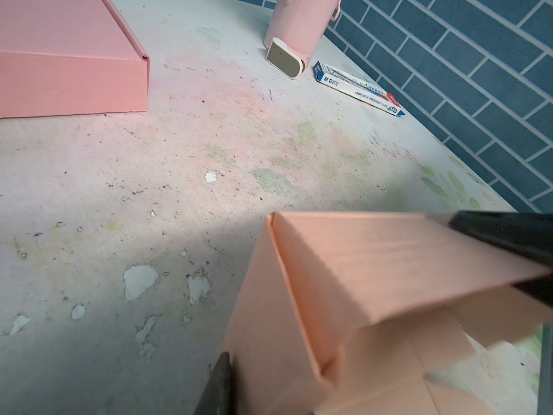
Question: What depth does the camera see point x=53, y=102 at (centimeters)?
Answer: It's about 16.1 centimeters away.

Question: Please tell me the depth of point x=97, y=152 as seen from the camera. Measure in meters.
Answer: Approximately 0.167 meters.

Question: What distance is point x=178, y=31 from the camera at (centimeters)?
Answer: That's 33.4 centimeters.

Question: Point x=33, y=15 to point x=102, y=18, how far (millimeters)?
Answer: It comes to 49 millimeters.

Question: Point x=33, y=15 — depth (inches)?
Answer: I'd say 6.3 inches.

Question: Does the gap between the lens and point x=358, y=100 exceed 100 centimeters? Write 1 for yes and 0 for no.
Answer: 0

